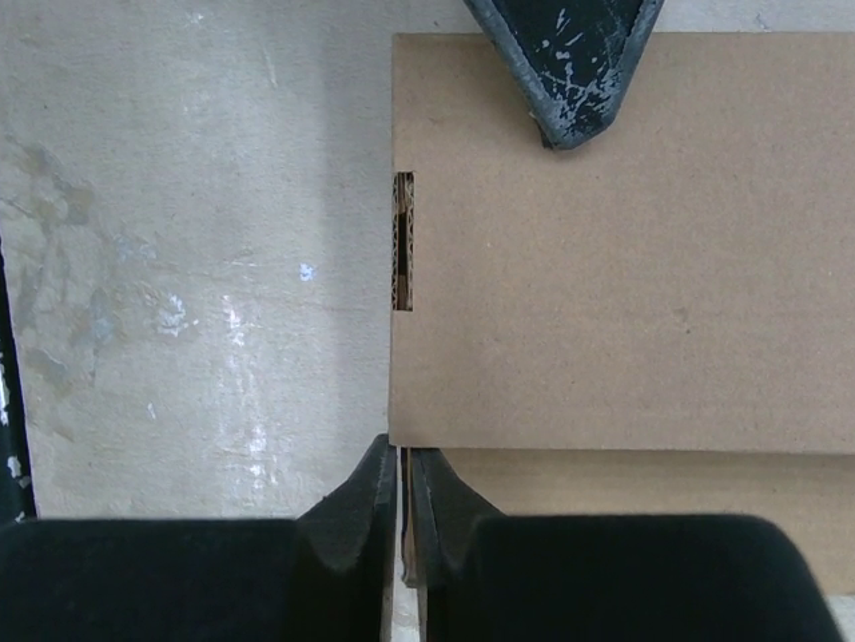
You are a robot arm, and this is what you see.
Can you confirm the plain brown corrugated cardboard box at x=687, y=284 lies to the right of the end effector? yes
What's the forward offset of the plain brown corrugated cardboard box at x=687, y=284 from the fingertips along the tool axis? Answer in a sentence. In the pointing direction, the distance still to close between the jaws and the plain brown corrugated cardboard box at x=687, y=284 is 10 mm.
